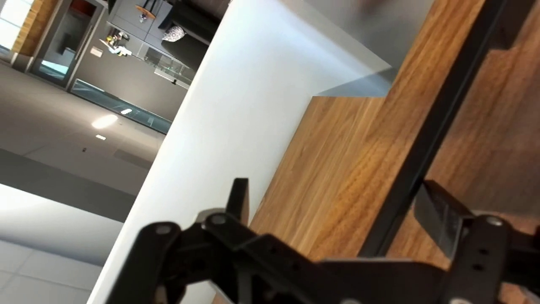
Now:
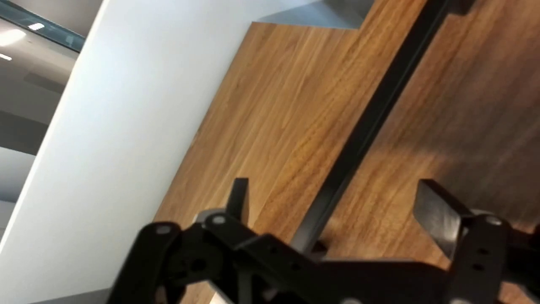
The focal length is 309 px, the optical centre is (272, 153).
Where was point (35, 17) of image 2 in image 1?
[126, 103]
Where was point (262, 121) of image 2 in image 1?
[327, 185]
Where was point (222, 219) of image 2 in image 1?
on the gripper
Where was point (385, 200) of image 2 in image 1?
hidden
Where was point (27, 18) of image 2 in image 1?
[120, 105]
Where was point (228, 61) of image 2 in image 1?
[292, 132]
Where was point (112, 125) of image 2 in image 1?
[189, 192]
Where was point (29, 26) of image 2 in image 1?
[121, 111]
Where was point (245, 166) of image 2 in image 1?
[312, 230]
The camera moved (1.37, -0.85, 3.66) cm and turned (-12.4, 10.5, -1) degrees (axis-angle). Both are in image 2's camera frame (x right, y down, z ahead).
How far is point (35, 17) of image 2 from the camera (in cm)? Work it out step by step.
Match in image 1: (126, 103)
Lens distortion: small
Without the rotation = (126, 103) rotated by (12.4, -10.5, 1) degrees = (37, 16)
Shift in x = 37 − 35 = 2 px, too small to triangulate
Depth ≈ 484.7 cm
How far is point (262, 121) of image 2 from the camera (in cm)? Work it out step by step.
Match in image 1: (327, 185)
Lens distortion: small
Without the rotation = (327, 185) rotated by (12.4, -10.5, 1) degrees = (270, 118)
Shift in x = 270 − 262 = 8 px, too small to triangulate
Depth ≈ 61.6 cm
